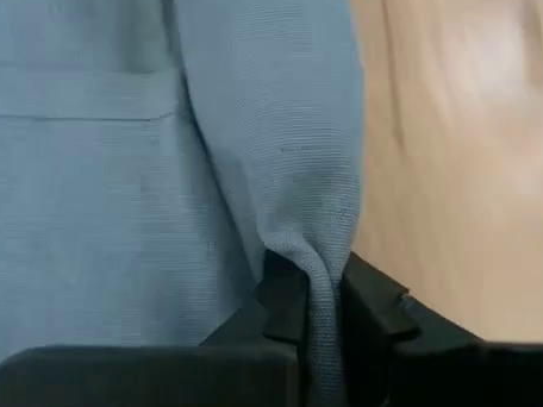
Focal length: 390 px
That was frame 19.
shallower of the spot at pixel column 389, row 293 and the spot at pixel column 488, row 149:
The spot at pixel column 389, row 293.
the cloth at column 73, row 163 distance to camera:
11.1cm.
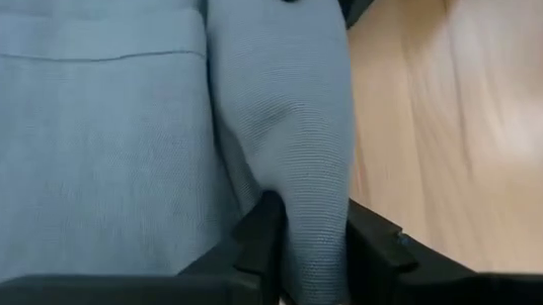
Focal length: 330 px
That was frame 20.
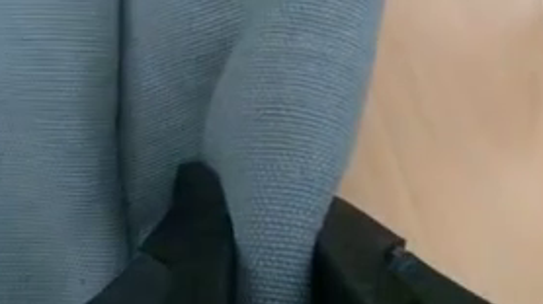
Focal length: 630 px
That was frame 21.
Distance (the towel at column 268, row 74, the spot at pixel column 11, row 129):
4.1cm.
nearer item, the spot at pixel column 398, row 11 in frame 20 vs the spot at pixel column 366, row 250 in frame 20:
The spot at pixel column 366, row 250 in frame 20.
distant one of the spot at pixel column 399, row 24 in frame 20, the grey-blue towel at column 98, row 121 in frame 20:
The spot at pixel column 399, row 24 in frame 20.
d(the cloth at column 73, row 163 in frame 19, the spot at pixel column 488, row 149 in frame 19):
13.0cm.
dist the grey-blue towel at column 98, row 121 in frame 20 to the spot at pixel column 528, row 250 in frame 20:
17.7cm.
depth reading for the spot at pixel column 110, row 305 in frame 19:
10.7cm.
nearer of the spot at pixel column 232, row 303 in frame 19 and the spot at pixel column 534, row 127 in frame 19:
The spot at pixel column 232, row 303 in frame 19.
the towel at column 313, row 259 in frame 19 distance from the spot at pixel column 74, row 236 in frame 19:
6.7cm.
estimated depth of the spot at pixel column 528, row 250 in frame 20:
13.8cm.
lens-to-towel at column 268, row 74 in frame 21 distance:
9.2cm.
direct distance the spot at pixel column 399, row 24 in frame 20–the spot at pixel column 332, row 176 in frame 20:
8.9cm.
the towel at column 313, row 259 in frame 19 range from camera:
9.3cm.
